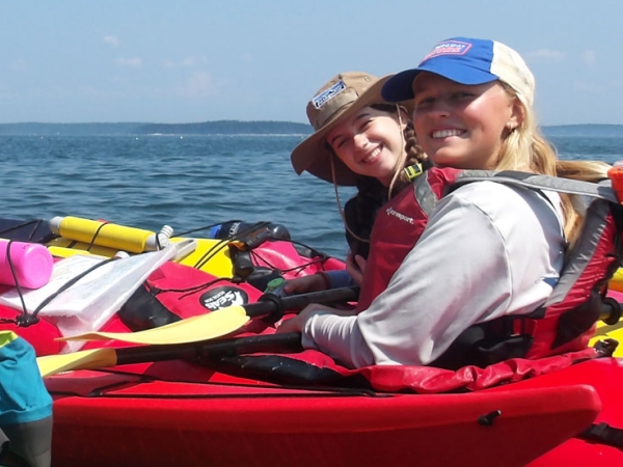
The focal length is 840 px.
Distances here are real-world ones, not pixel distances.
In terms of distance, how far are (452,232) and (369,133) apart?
0.99 metres

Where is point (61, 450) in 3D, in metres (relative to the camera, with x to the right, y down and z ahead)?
(-0.81, 0.70, 2.66)

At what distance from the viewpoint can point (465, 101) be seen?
82.6 inches

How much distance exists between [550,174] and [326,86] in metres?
0.96

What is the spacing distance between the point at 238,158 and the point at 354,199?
23550 millimetres

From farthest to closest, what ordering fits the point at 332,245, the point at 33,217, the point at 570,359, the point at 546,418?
the point at 33,217
the point at 332,245
the point at 570,359
the point at 546,418

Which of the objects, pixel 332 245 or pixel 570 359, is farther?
pixel 332 245

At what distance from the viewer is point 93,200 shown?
1099 centimetres

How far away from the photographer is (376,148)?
288cm

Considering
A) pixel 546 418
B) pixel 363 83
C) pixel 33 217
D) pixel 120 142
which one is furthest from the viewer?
pixel 120 142

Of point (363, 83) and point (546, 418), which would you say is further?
point (363, 83)

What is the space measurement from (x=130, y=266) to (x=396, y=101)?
1369mm

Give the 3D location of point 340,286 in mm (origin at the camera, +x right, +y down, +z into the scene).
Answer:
(114, 214, 3351)

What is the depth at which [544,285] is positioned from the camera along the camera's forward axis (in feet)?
6.82

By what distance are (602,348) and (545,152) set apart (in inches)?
24.4

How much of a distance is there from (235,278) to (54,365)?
1.61 m

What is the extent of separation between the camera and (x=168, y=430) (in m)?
2.40

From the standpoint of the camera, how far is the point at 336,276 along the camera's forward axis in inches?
134

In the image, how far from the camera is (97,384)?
102 inches

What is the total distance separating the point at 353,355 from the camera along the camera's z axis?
2.26 metres

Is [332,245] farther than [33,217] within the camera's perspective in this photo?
No

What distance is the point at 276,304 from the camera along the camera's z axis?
9.57 feet

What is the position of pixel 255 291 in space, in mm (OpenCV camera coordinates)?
(-241, 250, 3618)
